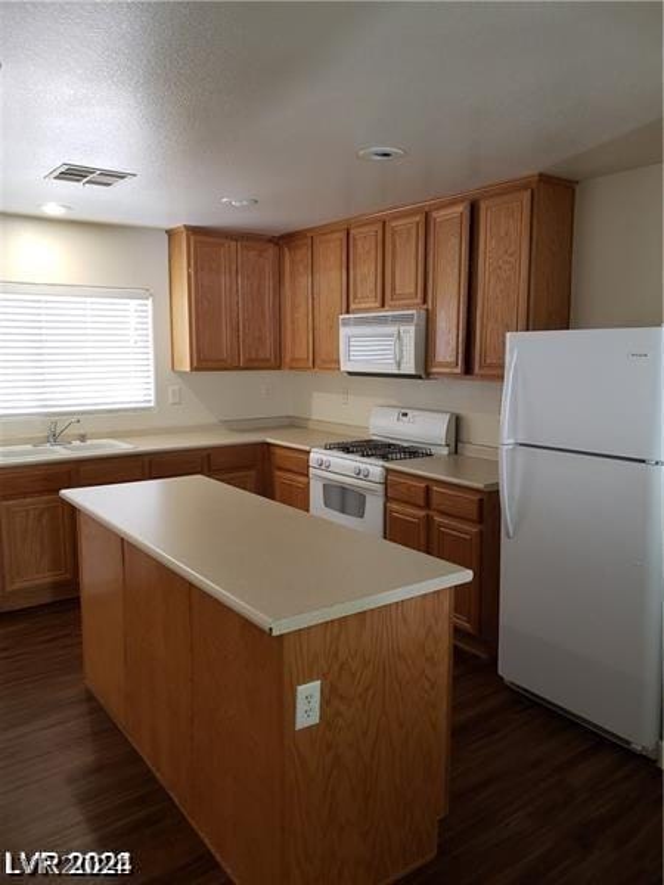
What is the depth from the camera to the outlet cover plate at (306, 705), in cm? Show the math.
Edge pixels: (308, 682), (307, 728)
Actual size parallel to the image plane ≈ 11.7 cm
Apparent size = √((308 − 307)² + (728 − 682)²) = 46 px
Focal length ≈ 690 px
Distance = focal length × actual size / apparent size = 690 × 11.7 / 46 = 175.5 cm
